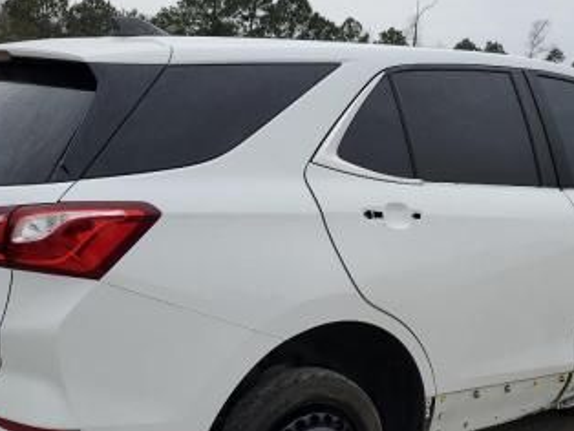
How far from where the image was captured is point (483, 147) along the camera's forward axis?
3209 millimetres

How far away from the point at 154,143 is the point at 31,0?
2452 inches

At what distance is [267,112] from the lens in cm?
272

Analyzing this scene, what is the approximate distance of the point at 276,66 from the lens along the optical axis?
2.82 m

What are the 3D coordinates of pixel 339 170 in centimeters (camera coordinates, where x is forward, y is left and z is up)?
(278, -17, 14)

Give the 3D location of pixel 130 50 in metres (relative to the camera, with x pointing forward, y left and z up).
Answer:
(2.66, 0.46, 0.49)

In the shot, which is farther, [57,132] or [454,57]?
[454,57]

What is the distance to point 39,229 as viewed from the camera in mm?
2337

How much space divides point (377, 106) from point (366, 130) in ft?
0.38

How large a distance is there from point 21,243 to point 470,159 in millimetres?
1631

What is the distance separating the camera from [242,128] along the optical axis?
266 centimetres

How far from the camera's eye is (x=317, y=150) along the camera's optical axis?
276cm

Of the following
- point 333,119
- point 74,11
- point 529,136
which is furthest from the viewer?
point 74,11

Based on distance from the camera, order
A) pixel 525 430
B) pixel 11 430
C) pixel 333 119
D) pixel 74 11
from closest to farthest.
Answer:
pixel 11 430
pixel 333 119
pixel 525 430
pixel 74 11

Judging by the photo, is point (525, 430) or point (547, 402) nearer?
point (547, 402)

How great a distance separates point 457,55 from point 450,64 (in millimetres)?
101

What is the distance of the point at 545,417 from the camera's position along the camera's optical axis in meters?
4.25

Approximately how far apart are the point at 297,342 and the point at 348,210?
0.45 meters

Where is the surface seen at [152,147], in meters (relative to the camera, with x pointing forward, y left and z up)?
(2.50, 0.38, 0.19)

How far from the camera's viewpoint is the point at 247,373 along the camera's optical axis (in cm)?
254

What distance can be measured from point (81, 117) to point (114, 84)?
0.44 feet

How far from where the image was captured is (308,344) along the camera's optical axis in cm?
280

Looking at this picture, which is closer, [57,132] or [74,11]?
[57,132]
